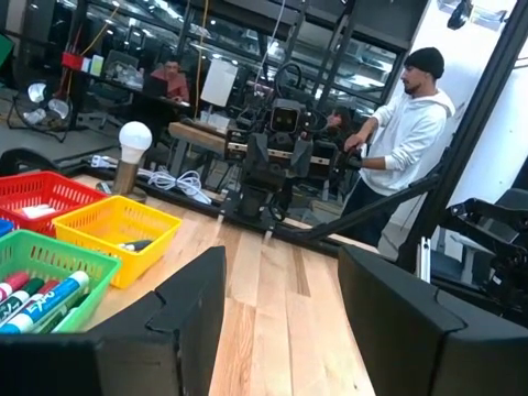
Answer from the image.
Looking at the image, how far left or right of the fingertips is the blue marker @ <22, 323>? In centimeters, please. Use a full sentence. The lateral offset of the blue marker @ <22, 323> from the gripper fingertips is 19.9 cm left.
How far above or below the gripper's pointing line does the blue marker @ <22, 323> sit in the in-hand camera? In centimeters, please. Use a full sentence. To bring the jaws onto the blue marker @ <22, 323> vertically in the wrist view, the gripper should travel 13.8 cm down.
how far do the fingers have to go forward to get to the blue marker @ <22, 323>
In centimeters, please. Use a full sentence. Along the tool axis, the blue marker @ <22, 323> sits beyond the tool tip by 14.0 cm.
